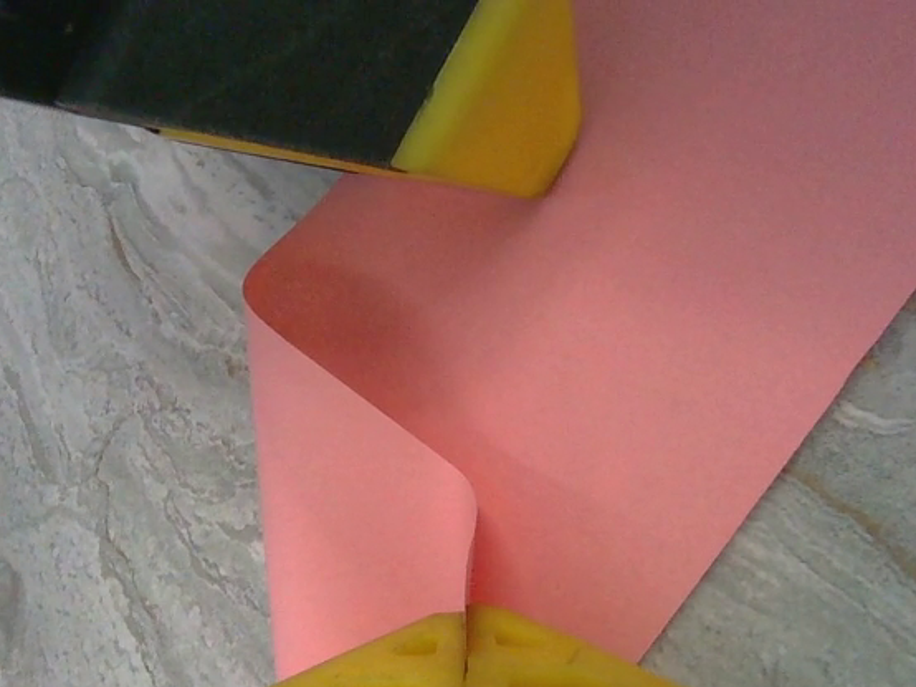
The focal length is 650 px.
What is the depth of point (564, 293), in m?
0.10
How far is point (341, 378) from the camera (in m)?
0.13
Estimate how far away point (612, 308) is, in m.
0.10
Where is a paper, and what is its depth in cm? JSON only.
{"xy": [615, 348], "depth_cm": 10.0}
